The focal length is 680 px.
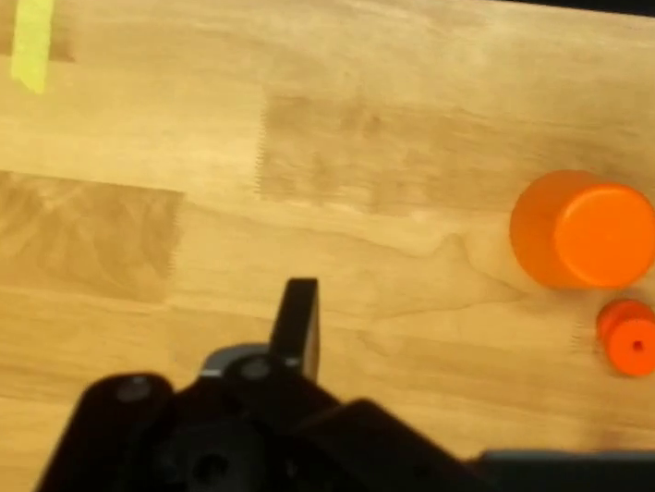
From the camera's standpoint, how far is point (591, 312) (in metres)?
0.43

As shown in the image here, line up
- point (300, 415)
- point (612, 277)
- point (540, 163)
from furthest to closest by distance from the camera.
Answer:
point (540, 163), point (612, 277), point (300, 415)

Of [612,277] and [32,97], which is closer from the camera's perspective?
[612,277]

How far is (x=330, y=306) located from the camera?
446 mm

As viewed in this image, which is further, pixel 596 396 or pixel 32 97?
pixel 32 97

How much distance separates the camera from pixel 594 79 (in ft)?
1.39

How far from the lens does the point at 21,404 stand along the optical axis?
47.2cm

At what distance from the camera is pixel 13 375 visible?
472 mm

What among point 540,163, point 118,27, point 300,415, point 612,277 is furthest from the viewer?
point 118,27

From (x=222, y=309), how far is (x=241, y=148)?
107 mm

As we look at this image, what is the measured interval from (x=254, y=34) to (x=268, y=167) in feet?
0.29

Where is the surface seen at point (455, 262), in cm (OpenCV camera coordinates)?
(8.4, 1.0, 43.7)

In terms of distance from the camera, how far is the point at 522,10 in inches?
16.85

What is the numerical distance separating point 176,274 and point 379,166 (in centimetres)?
15.1

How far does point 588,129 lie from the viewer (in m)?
0.42

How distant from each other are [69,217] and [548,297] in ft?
1.05

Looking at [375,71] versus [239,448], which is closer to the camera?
[239,448]

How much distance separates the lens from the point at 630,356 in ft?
1.34

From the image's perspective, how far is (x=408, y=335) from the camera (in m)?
0.44

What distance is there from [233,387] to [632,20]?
409 mm

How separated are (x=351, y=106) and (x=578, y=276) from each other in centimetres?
18.2

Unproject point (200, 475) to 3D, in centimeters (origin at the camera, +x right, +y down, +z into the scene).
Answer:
(-2.1, 3.8, 11.6)

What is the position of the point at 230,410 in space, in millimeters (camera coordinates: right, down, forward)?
(-16, 27, 112)
